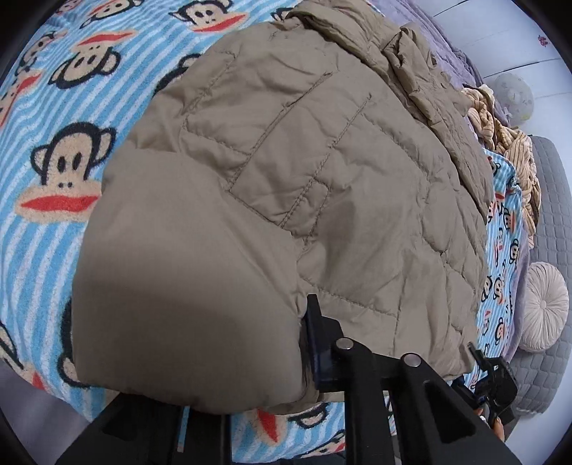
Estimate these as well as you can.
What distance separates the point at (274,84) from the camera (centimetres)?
11.4 centimetres
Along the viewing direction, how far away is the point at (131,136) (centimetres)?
8.6 centimetres
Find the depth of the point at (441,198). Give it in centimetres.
17.8 centimetres
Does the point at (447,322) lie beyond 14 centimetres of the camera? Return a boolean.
true
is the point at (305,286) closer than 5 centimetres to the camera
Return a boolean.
false
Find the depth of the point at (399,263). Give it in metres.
0.148 metres
